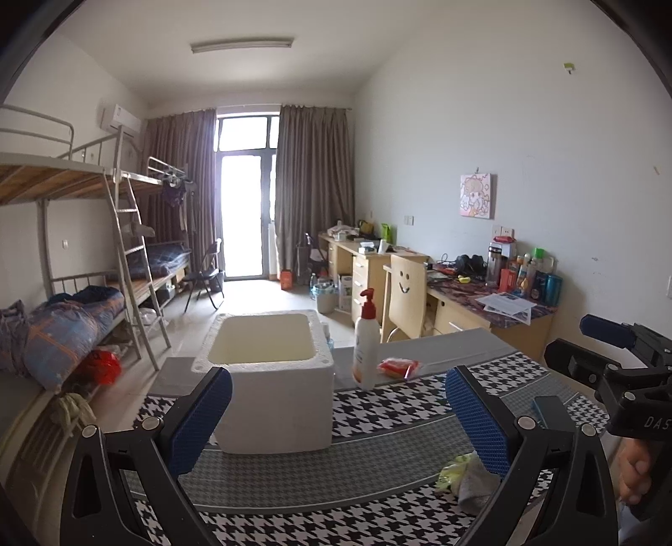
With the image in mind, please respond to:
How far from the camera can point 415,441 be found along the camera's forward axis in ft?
1.106

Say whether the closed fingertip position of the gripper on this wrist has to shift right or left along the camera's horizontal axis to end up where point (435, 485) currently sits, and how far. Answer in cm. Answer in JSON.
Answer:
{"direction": "right", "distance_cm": 13.0}

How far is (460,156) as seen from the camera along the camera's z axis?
1.476m

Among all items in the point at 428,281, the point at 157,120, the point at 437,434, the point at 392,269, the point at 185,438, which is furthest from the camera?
the point at 157,120

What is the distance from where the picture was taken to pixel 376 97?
2537mm

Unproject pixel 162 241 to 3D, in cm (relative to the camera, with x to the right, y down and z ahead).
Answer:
(-252.8, -73.3, 306.8)

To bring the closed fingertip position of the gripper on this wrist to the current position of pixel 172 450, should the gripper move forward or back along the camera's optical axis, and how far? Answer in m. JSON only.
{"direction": "back", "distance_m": 0.075}

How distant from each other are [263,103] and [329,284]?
2.871 metres

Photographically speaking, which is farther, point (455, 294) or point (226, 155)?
point (226, 155)

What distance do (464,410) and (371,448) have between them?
30.5 centimetres

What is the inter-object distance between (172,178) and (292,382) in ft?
9.793

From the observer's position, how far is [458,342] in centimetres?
63.8

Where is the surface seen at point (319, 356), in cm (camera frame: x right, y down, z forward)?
(-2.1, 7.5, 29.8)

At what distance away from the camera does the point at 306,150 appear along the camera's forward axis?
3316 millimetres

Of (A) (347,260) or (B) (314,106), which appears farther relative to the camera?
(B) (314,106)

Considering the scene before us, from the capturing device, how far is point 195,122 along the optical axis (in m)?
2.716

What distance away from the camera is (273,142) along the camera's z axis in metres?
3.291

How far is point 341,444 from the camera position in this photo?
1.106ft

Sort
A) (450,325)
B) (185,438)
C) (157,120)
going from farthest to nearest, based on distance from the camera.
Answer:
(157,120) → (450,325) → (185,438)

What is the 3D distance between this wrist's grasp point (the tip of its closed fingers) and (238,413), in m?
0.218

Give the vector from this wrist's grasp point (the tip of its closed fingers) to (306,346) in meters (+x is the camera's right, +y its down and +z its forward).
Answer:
(-0.052, 0.056, 0.295)

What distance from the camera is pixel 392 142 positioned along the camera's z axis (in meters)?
2.372

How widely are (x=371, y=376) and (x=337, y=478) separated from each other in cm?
20.9

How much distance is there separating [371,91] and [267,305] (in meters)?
3.051

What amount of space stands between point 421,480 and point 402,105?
9.275 ft

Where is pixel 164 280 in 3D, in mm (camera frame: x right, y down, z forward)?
(-1826, -124, 2285)

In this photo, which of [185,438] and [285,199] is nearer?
[185,438]
